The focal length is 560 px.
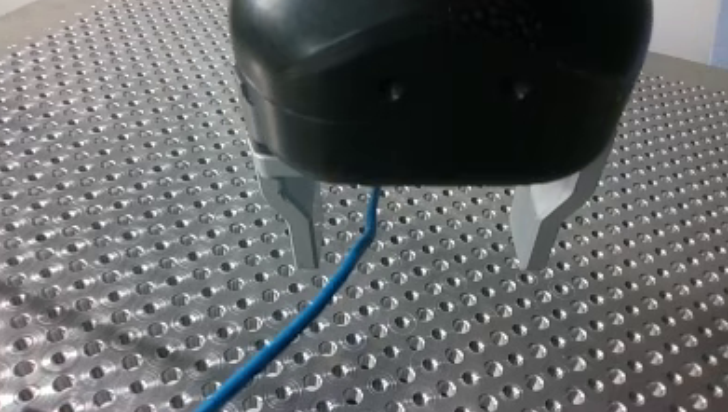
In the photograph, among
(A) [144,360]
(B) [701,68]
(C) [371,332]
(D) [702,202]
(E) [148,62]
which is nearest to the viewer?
(A) [144,360]

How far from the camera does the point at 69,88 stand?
43.4 centimetres

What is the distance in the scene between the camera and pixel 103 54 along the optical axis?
48.0 centimetres

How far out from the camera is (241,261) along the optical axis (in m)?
0.316

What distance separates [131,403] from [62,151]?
0.656 ft

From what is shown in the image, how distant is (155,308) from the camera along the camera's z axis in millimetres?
288

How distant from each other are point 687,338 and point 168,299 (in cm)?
28.2

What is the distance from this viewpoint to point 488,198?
1.264 feet

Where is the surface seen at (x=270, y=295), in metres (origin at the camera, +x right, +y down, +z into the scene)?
(-0.050, 0.048, 0.303)

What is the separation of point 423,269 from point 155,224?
0.519 feet

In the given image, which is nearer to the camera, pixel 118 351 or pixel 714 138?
pixel 118 351

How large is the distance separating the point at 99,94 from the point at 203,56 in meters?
0.098

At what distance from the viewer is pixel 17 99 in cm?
41.7

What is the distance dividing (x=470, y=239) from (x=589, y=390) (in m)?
0.115

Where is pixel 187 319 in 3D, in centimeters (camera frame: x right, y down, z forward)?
(-8.9, 5.7, 28.5)

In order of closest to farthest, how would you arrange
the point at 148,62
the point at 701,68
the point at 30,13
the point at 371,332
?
the point at 371,332, the point at 148,62, the point at 30,13, the point at 701,68

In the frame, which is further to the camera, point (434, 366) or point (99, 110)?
point (99, 110)

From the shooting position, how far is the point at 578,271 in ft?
1.108

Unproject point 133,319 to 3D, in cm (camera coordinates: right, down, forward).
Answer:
(-11.3, 5.6, 28.0)

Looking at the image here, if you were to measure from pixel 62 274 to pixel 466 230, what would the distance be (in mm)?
230

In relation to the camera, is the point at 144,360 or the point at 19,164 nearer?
the point at 144,360

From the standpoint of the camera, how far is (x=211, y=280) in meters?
0.303

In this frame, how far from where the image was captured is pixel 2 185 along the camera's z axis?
1.141ft
